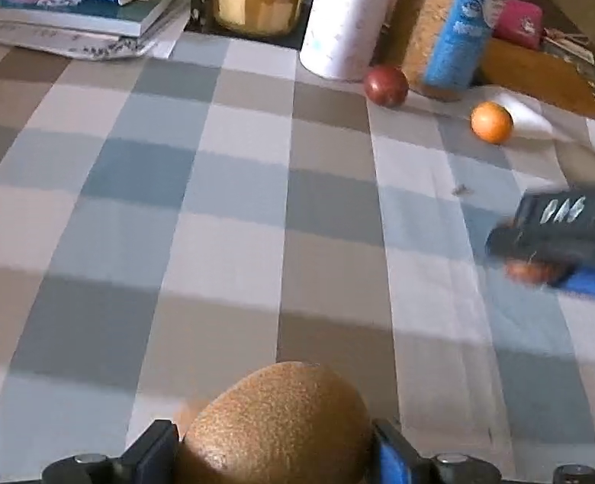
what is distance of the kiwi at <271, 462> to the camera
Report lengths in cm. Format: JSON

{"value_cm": 12.3}

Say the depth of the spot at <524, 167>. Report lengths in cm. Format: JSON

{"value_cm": 47.6}

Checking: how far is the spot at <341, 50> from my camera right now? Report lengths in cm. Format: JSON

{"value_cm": 48.4}

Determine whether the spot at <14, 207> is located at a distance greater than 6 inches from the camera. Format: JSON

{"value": true}

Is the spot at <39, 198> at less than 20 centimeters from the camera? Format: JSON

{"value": false}

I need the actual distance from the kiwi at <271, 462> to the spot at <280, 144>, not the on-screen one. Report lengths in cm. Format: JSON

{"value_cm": 31.3}

